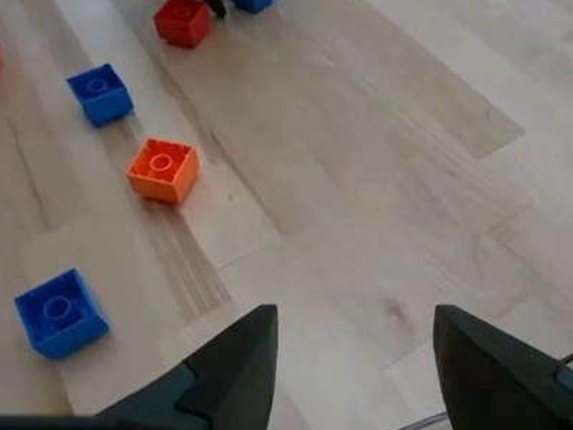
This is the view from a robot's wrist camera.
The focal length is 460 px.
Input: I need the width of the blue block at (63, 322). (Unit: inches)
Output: ~1.3 inches
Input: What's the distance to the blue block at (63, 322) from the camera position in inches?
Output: ~9.0 inches
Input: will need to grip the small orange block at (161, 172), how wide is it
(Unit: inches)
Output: ~1.5 inches
